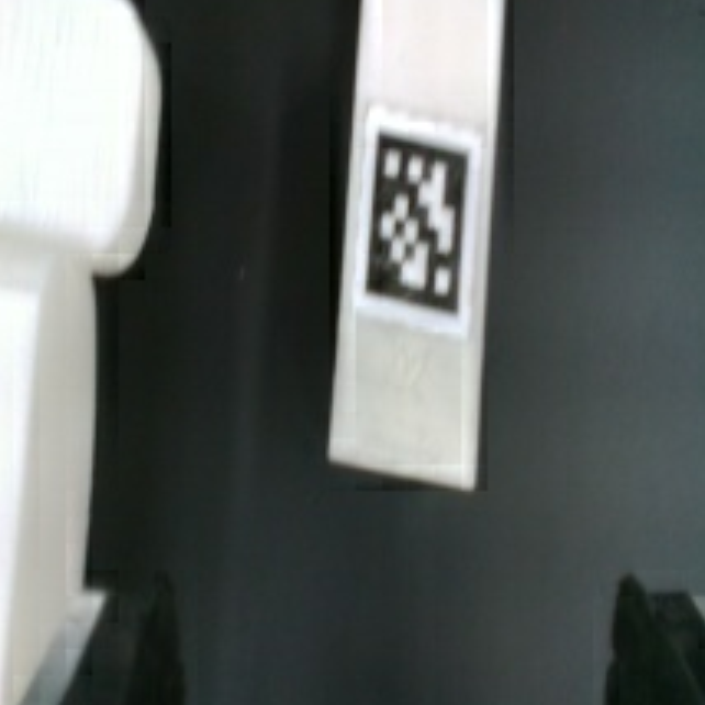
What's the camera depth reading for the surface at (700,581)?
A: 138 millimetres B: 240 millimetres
A
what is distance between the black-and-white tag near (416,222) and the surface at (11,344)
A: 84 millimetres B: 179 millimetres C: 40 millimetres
A
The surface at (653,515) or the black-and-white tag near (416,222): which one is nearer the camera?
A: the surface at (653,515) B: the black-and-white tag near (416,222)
B
